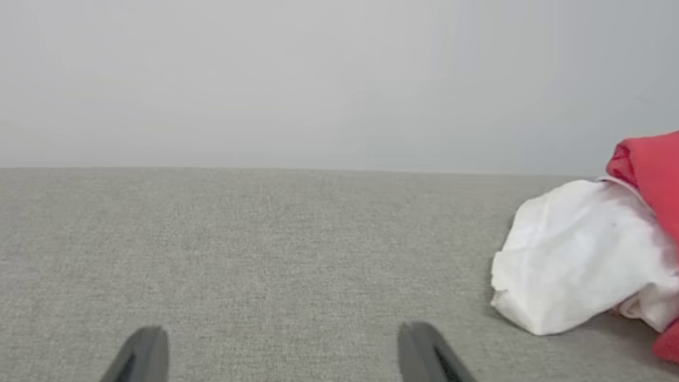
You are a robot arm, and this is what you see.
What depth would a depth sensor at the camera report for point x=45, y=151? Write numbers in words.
Fifty-five centimetres.
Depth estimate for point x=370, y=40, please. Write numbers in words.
Fifty-five centimetres.
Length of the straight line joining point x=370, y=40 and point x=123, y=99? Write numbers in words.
Twenty-three centimetres.
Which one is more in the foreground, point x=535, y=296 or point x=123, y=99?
Point x=535, y=296.
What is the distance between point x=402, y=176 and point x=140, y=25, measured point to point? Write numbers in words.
Twenty-six centimetres.
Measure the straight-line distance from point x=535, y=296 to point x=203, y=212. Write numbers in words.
Twenty-one centimetres.
